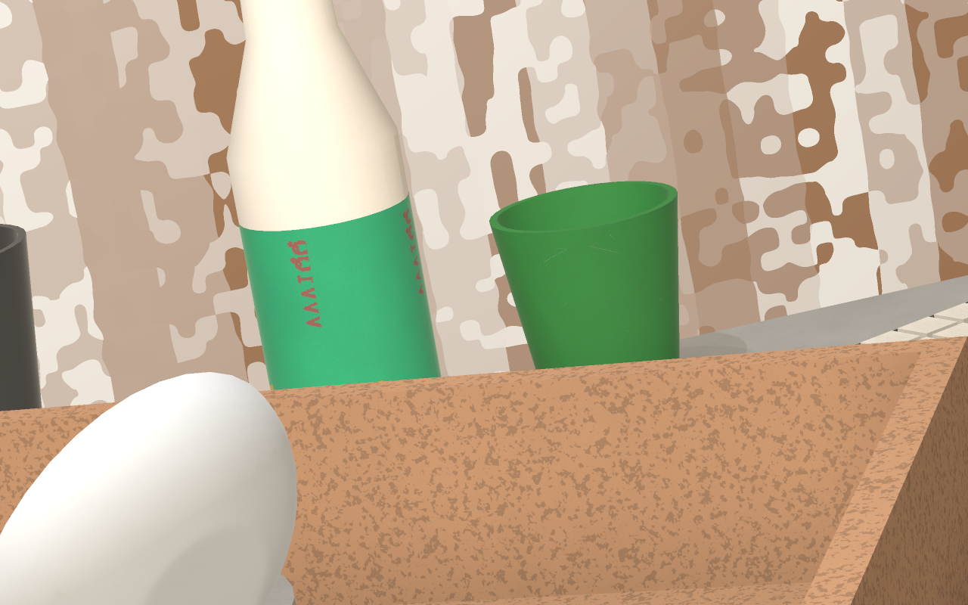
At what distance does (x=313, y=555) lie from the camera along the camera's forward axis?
38.85 inches

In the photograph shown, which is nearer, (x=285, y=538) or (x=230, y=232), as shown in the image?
(x=285, y=538)

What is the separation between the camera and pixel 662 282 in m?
1.134

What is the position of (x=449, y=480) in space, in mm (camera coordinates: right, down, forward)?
(-11, 57, 965)

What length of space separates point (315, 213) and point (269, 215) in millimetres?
17

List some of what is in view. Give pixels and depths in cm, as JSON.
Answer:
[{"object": "cup", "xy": [594, 272], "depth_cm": 112.0}]

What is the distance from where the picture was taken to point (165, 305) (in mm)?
1481

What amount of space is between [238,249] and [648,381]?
0.574m

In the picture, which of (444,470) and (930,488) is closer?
(930,488)

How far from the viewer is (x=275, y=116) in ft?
3.357

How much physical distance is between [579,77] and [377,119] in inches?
18.82

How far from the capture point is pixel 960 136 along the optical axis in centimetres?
155.3

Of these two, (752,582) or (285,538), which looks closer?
(285,538)

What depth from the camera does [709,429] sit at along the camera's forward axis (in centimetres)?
93.6

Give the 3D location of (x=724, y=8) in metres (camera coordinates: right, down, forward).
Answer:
(0.120, -0.146, 1.511)

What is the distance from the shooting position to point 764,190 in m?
1.536

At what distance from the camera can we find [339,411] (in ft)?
3.180

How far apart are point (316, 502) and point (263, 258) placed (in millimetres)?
100
